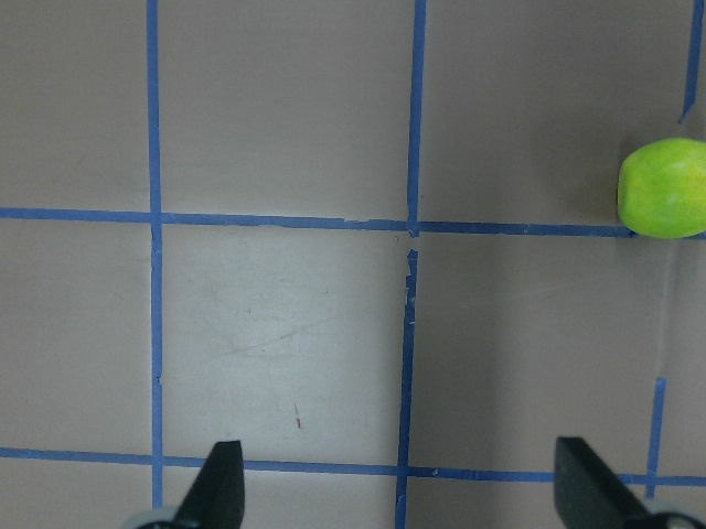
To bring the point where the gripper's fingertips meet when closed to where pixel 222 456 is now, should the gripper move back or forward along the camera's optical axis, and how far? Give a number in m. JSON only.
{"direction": "back", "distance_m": 0.025}

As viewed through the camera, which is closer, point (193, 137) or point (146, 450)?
point (193, 137)

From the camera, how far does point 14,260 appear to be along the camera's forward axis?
48.3cm

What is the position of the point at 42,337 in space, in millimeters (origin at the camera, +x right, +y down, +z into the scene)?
(-301, 68, 490)

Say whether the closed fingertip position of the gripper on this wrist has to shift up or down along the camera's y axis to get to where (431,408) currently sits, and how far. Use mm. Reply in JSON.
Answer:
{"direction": "down", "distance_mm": 79}

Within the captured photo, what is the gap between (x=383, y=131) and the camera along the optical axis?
0.463 meters

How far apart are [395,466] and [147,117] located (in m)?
0.403

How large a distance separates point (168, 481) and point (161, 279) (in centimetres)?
20.1

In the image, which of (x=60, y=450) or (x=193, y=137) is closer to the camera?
(x=193, y=137)

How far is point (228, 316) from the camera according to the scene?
485mm

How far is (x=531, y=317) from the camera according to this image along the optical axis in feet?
1.571

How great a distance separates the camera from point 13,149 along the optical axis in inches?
18.56

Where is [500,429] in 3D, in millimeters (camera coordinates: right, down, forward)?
(138, 156, 491)

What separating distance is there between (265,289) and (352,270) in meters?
0.084

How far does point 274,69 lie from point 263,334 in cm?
24.3

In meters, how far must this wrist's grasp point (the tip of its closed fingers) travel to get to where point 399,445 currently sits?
0.355

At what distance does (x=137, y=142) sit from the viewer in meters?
0.469

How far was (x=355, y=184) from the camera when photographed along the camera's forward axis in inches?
18.46

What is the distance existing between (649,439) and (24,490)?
0.614 metres

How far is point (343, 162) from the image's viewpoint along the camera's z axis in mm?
467

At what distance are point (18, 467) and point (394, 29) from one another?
55.4 centimetres

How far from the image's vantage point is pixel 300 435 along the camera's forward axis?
0.496 meters

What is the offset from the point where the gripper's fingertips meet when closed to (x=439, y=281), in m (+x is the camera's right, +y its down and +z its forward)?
(0.066, -0.043, 0.317)

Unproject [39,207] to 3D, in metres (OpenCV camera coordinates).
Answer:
(-0.296, -0.055, 0.477)
